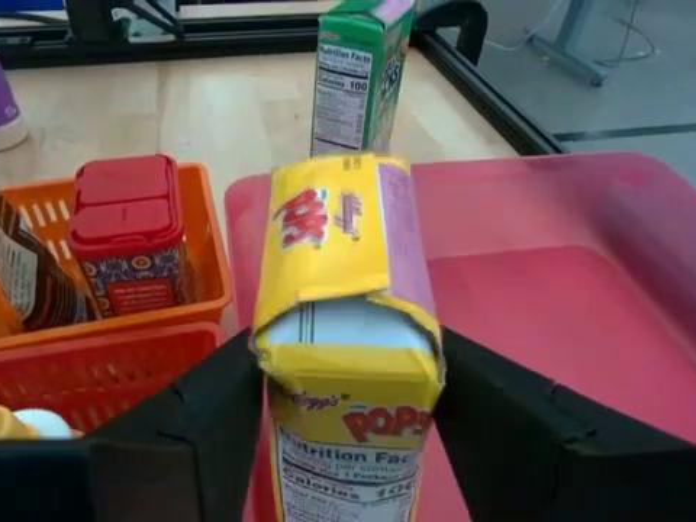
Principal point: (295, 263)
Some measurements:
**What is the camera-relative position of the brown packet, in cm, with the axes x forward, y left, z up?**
(22.0, 11.9, -1.5)

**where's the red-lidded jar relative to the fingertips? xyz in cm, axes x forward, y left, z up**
(8.5, 8.2, 3.5)

